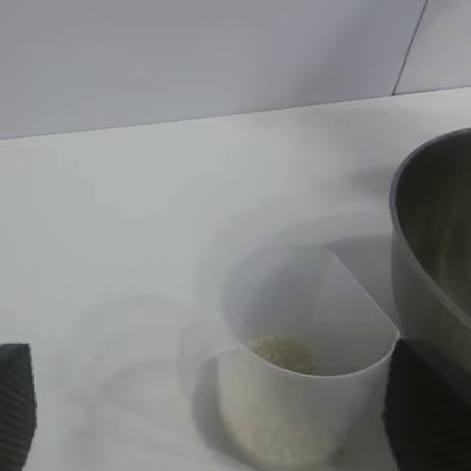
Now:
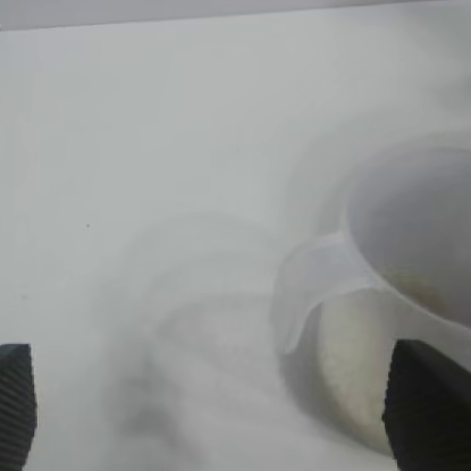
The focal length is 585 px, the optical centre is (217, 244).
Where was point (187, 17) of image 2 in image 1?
[119, 127]
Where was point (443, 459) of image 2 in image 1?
on the gripper
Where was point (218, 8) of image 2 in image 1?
[144, 119]
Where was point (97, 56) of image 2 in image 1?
[42, 163]
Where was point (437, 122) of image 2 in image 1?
[319, 210]
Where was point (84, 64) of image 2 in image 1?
[32, 170]
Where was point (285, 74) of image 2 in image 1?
[199, 174]
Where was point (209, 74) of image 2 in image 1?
[137, 176]
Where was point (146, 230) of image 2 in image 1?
[86, 310]
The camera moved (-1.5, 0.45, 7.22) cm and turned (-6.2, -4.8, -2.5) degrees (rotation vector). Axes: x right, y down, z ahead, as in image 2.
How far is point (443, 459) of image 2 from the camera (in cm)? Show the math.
In image 1: it moves with the camera, so can't triangulate
Depth by eye ≈ 9.9 cm
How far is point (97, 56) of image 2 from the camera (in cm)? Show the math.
In image 1: (42, 163)
Lens distortion: small
Without the rotation = (42, 163) rotated by (6.2, 4.8, 2.5) degrees = (96, 93)
Shift in y = 93 − 56 = 37 px
Pixels from centre = 93 − 244 = -151 px
Depth = (focal length × move down − pixels from centre × move ahead) / shift = (585 × 0.45 − (-151) × 7.22) / 37 = (263.25 − (-1090.22)) / 37 = 1353.47 / 37 = 36.6 cm
